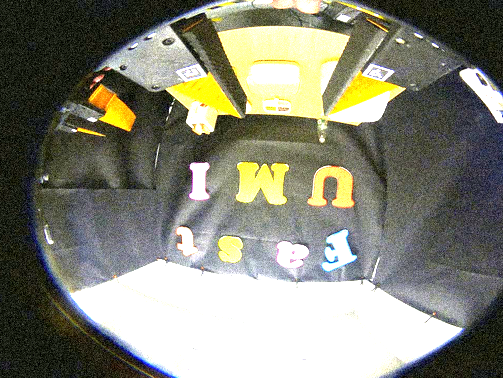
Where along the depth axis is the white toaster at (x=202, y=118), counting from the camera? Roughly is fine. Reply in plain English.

The distance from the camera to the white toaster at (x=202, y=118) is 74 centimetres.

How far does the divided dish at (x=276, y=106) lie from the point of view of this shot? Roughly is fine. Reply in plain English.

From the lens, the divided dish at (x=276, y=106) is about 77 centimetres away.

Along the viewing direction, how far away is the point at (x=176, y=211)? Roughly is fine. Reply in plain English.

The distance between the lens and the point at (x=176, y=211) is 113 centimetres.

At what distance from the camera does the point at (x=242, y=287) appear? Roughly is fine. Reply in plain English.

The estimated depth of the point at (x=242, y=287) from the camera is 119 centimetres.

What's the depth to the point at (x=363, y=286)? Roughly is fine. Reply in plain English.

Along the camera's viewing axis, the point at (x=363, y=286) is 95 centimetres out.

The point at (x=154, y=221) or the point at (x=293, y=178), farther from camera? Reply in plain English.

For the point at (x=154, y=221) versus the point at (x=293, y=178), the deeper object is the point at (x=154, y=221).

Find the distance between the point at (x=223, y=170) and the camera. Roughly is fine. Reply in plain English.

The depth of the point at (x=223, y=170) is 108 centimetres.

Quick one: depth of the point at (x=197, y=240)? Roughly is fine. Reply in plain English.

Looking through the camera, the point at (x=197, y=240) is about 114 centimetres away.

